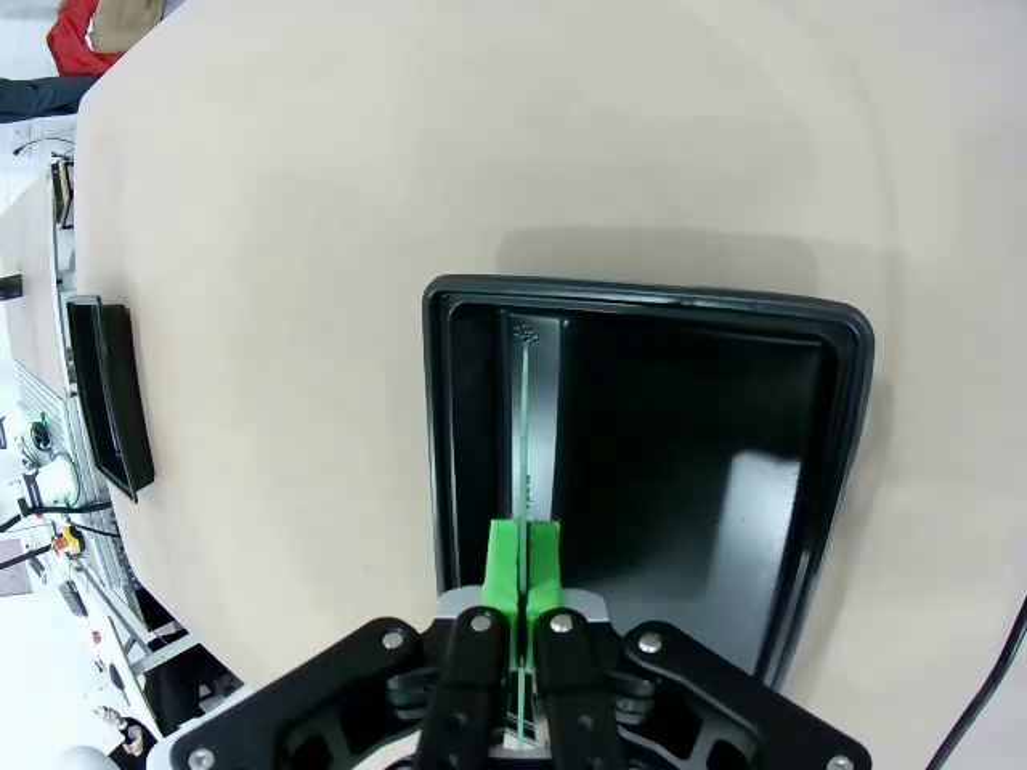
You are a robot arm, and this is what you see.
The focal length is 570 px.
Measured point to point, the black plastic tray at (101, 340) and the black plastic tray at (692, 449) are 46.3 cm apart.
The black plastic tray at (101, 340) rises 3.3 cm from the tabletop.
